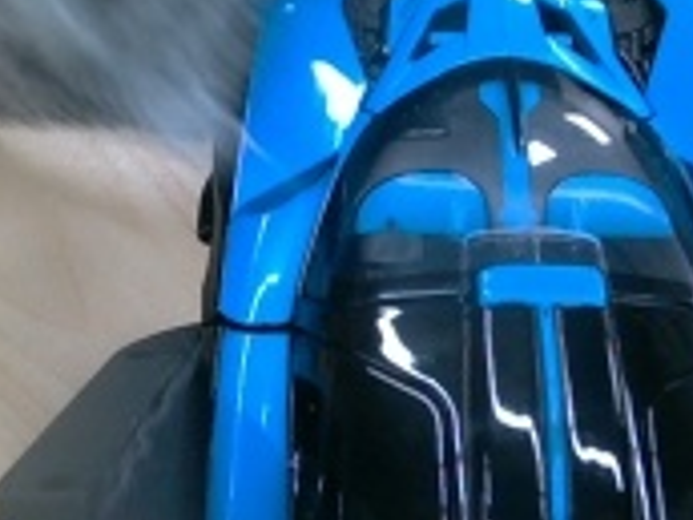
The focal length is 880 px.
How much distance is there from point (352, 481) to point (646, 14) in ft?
0.19

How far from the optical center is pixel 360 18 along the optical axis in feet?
0.31

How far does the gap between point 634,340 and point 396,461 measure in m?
0.02

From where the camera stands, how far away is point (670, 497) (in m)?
0.07

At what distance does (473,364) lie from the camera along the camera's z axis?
7.6 cm

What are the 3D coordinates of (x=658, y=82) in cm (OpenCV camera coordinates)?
(3.2, -1.8, 8.8)

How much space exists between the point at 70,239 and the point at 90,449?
0.12 meters

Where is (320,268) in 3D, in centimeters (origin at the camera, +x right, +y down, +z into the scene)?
(-0.2, 0.1, 8.3)

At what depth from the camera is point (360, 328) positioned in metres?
0.08

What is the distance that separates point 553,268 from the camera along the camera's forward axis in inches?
3.12

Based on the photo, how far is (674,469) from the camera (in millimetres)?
73

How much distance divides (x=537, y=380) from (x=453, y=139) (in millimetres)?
27

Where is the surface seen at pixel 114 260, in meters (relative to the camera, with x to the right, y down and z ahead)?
(-0.045, 0.000, 0.177)

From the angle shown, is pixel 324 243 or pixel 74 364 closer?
pixel 324 243

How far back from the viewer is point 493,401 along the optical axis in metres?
0.07

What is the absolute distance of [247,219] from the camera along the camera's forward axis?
84mm

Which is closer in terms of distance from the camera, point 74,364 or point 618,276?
point 618,276

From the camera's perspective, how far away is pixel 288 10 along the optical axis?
95mm

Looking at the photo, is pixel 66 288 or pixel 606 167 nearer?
pixel 606 167

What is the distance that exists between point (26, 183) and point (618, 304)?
0.14m

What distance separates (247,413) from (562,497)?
28 millimetres
